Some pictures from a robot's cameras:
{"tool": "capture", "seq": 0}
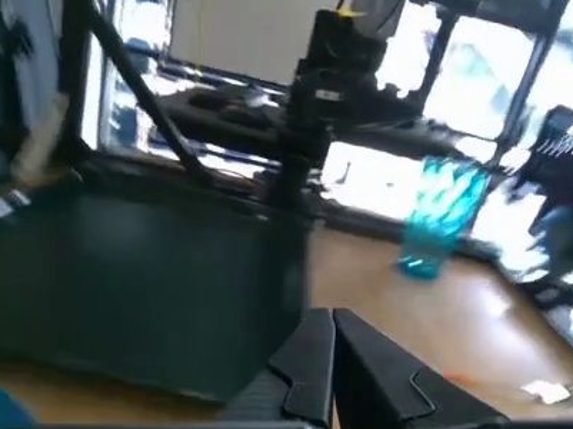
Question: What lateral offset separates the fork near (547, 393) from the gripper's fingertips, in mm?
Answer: For the fingers to line up with the fork near (547, 393), the hand should shift 243 mm right.

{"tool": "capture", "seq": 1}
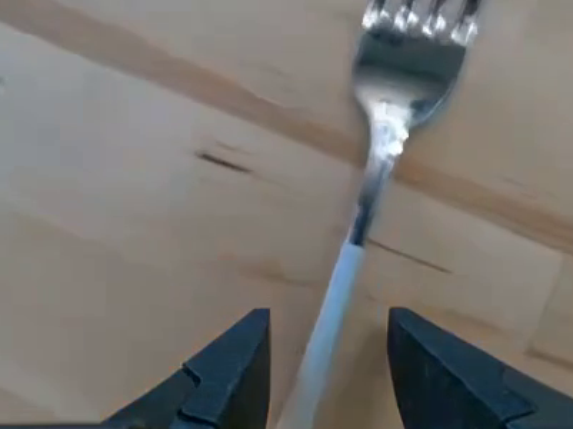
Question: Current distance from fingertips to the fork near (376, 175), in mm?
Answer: The straight-line distance between the gripper tips and the fork near (376, 175) is 37 mm.

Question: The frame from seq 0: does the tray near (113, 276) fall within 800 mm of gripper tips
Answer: Yep

